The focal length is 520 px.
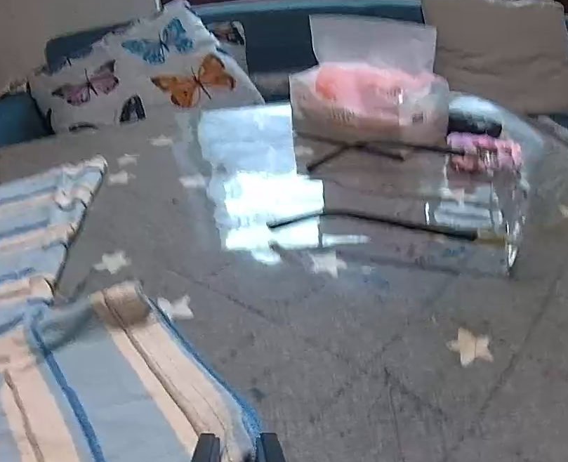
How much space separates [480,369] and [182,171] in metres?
0.296

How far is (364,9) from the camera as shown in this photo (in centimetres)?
176.6

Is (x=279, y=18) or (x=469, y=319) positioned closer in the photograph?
(x=469, y=319)

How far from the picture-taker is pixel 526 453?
0.166 m

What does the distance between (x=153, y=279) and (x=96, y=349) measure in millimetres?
69

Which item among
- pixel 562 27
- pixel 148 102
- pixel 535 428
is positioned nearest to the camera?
pixel 535 428

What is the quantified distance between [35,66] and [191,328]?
6.565 ft

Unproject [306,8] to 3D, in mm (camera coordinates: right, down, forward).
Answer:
(93, -802, 1755)

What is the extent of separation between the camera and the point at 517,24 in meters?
1.665

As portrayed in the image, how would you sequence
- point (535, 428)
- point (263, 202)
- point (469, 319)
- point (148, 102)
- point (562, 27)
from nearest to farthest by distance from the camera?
1. point (535, 428)
2. point (469, 319)
3. point (263, 202)
4. point (148, 102)
5. point (562, 27)

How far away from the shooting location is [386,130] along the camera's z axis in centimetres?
41.5

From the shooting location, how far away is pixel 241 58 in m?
1.732

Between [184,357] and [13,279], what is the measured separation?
146 mm

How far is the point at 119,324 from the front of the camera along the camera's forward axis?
237mm

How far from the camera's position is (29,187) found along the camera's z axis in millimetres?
434

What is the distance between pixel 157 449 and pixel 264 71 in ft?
5.799

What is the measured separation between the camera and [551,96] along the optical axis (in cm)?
169.8

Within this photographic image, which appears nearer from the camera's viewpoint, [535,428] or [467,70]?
[535,428]

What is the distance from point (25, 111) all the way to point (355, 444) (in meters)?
1.614

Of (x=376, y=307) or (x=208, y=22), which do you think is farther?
(x=208, y=22)

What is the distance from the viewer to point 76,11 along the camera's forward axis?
179.9cm

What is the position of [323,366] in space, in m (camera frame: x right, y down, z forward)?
(0.017, 0.056, 0.215)

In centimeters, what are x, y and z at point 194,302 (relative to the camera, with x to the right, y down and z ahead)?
(-4.6, 3.6, 26.1)
